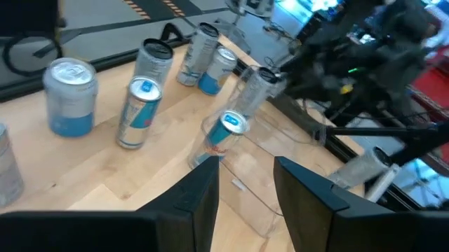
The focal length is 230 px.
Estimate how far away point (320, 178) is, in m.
0.079
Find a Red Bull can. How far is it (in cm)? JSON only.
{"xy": [205, 39], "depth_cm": 51.0}
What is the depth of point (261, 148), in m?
0.597
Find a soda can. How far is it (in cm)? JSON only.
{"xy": [71, 83], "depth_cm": 30.4}
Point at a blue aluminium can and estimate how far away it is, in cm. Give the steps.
Pixel: (223, 64)
Edge pixels: (206, 93), (230, 49)
Apparent size = √((230 - 206)² + (93 - 49)²) = 50 px
Physical size ≈ 13.0 cm
Distance = focal length × physical size / apparent size = 230 × 13.0 / 50 = 59.8 cm
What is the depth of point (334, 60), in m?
0.428
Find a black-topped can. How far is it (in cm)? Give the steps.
Pixel: (155, 56)
Edge pixels: (138, 54), (171, 66)
Apparent size = √((171 - 138)² + (66 - 54)²) = 35 px
Physical size ≈ 5.6 cm
Distance = focal length × physical size / apparent size = 230 × 5.6 / 35 = 36.8 cm
